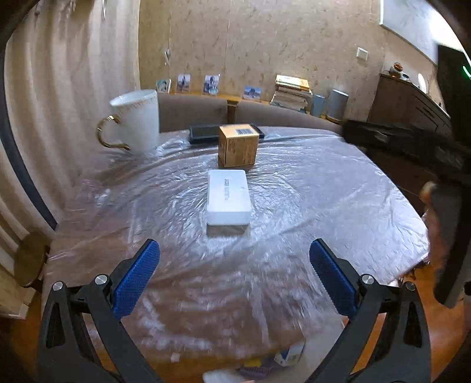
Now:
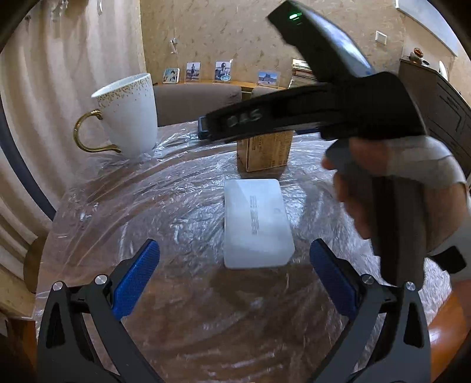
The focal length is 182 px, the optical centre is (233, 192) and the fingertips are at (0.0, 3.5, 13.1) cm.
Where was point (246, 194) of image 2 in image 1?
[222, 178]
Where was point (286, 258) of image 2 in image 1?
[248, 219]
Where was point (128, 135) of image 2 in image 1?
[137, 137]
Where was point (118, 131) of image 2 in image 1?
[130, 134]
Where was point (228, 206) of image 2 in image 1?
[209, 186]
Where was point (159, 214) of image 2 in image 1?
[161, 193]
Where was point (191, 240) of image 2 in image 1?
[184, 208]
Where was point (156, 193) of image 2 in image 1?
[159, 179]
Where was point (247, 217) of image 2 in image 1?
[222, 191]
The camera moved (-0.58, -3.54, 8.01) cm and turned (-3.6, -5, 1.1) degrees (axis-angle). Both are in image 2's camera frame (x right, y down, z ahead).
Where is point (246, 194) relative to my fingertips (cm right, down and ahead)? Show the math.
In image 1: (222, 178)
Lens distortion: small
Without the rotation = (222, 178) rotated by (3.6, 5, -1.1) degrees = (238, 167)
Parallax in y = 167 − 194 = -27 px
Pixels from centre = 167 − 192 = -25 px
Depth = (focal length × move down − pixels from centre × move ahead) / parallax = (182 × (-3.54) − (-25) × 8.01) / (-27) = (-644.28 − (-200.25)) / (-27) = -444.03 / (-27) = 16.4 cm
Right of the camera = (x − centre x) × depth / focal length = (246 − 233) × 16.4 / 182 = 1.2 cm
Down from the camera = (y − centre y) × depth / focal length = (194 − 192) × 16.4 / 182 = 0.2 cm
From the fingertips = (right, down, depth) − fingertips = (1.2, 0.2, 16.4) − (0.0, 3.5, 13.1) = (1.2, -3.3, 3.3) cm
Would closing now pinch that exact spot? no
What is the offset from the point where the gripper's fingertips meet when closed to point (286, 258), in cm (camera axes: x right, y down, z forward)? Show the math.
In image 1: (248, 219)
Lens distortion: too large to triangulate
Depth ≈ 12.2 cm
Right of the camera ≈ 3.8 cm
Down from the camera ≈ 4.8 cm
From the fingertips = (right, down, depth) − fingertips = (3.8, 4.8, 12.2) − (0.0, 3.5, 13.1) = (3.8, 1.3, -0.9) cm
Would closing now pinch that exact spot? maybe
